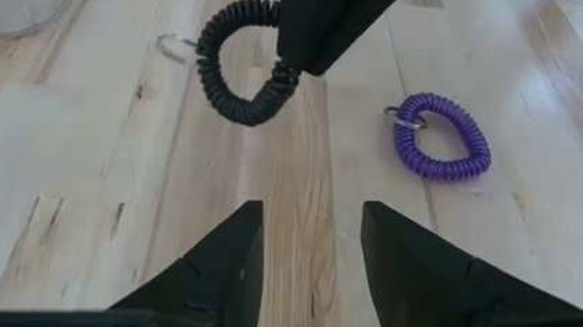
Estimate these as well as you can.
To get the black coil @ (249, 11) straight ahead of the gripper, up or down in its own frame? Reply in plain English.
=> It's up.
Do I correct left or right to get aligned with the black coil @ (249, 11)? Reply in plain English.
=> Left, as far as I can tell.
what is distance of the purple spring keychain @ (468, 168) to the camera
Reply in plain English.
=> Close to 21.4 centimetres.
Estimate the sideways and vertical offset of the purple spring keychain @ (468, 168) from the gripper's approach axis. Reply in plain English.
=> You'd move 8.2 centimetres right and 2.8 centimetres down.
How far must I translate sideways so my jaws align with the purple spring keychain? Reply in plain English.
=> Approximately 8.2 centimetres right.
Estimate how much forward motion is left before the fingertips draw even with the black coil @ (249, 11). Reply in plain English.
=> About 6.9 centimetres along the axis.
